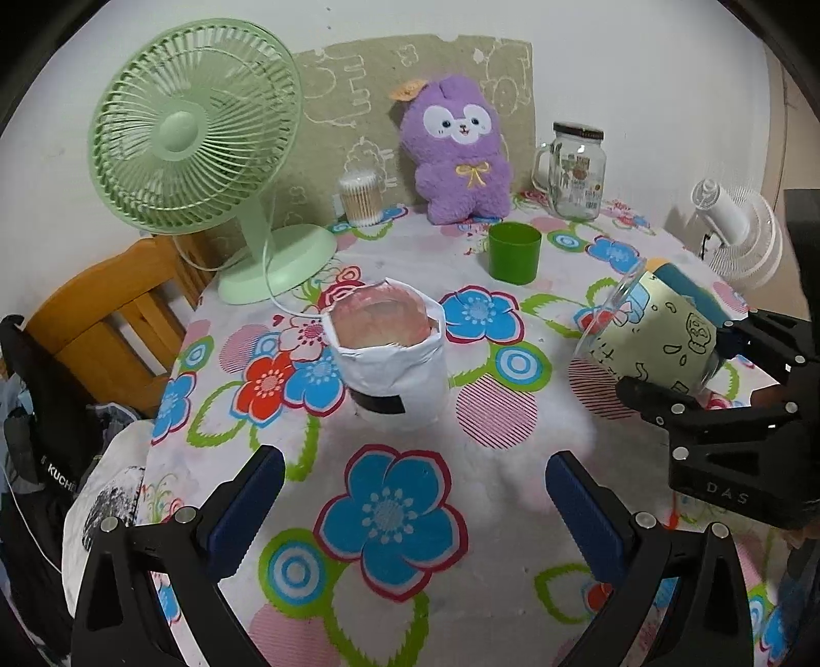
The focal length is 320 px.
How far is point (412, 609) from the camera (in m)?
0.125
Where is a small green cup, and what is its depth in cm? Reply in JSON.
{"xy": [519, 249], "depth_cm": 26.0}
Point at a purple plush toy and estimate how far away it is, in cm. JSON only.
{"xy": [451, 133], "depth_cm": 32.1}
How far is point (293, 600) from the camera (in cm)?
13.0
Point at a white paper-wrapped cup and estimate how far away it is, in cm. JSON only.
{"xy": [397, 385], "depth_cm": 16.6}
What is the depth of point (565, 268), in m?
0.302
